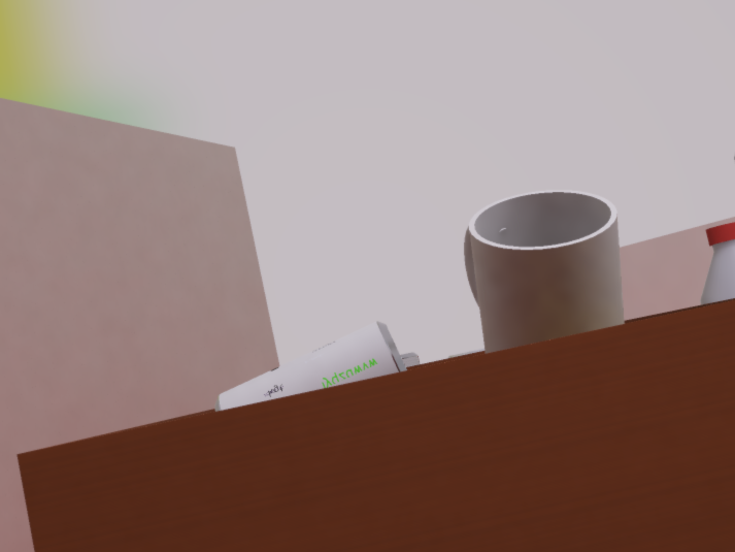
(1) depth from camera for the mug at column 546, row 276
A: 25.9 cm
B: 54.7 cm
C: 12.3 cm
Solution: B
(2) Along the camera's depth axis, how much farther is the point at column 542, row 265 than the point at column 310, row 437?
A: 4.3 cm
B: 1.0 cm
C: 9.0 cm
D: 2.1 cm
Solution: C
(3) Which one is closer to the lens, the point at column 414, row 357 or the point at column 711, row 477, in this image?
A: the point at column 711, row 477
B: the point at column 414, row 357
Solution: A
(4) What's the as-the-crow-flies distance from the mug at column 546, row 276 to the point at column 505, row 534?
A: 22.8 cm
B: 34.6 cm
C: 15.0 cm
D: 9.9 cm
Solution: C
(5) What's the distance to the point at column 483, row 375 from the camera position?
A: 119.6 cm
B: 28.2 cm
C: 73.9 cm
D: 45.6 cm
Solution: D
